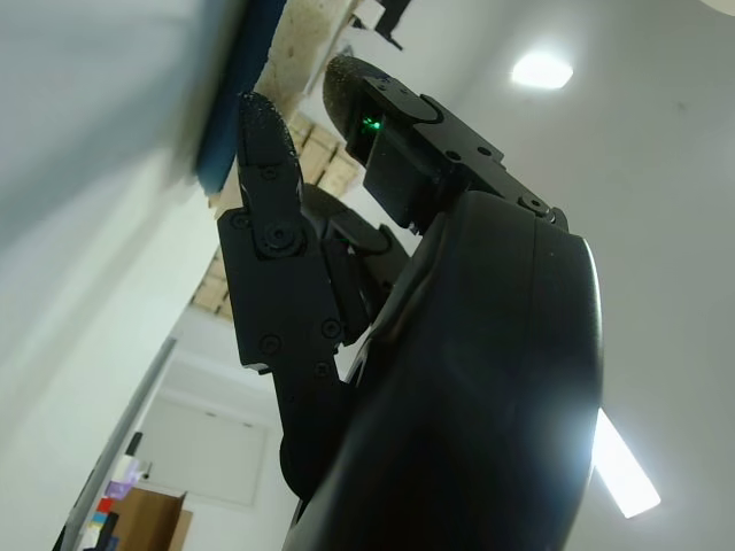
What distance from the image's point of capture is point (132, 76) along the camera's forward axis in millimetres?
75

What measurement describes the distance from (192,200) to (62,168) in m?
0.133

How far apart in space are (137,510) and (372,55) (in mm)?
4548

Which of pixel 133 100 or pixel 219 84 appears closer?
pixel 133 100

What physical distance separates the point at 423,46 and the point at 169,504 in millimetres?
4915

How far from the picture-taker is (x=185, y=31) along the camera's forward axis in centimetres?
8.7

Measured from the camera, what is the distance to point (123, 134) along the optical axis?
0.279 ft

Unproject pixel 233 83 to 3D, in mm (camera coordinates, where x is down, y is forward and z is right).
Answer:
(-69, 126, -45)

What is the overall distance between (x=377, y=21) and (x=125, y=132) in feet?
13.425

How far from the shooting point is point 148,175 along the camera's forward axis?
0.114 meters

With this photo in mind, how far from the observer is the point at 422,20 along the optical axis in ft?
12.043

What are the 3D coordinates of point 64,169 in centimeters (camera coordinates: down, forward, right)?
(-2.1, 7.0, -5.9)

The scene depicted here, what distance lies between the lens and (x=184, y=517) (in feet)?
8.535

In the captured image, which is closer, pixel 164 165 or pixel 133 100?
pixel 133 100

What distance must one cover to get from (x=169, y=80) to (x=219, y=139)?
46 mm

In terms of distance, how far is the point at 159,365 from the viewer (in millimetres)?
1444

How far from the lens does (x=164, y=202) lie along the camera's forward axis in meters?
0.148

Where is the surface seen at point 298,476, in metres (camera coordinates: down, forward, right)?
(0.040, 0.066, -0.011)

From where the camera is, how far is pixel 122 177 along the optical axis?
0.318 feet
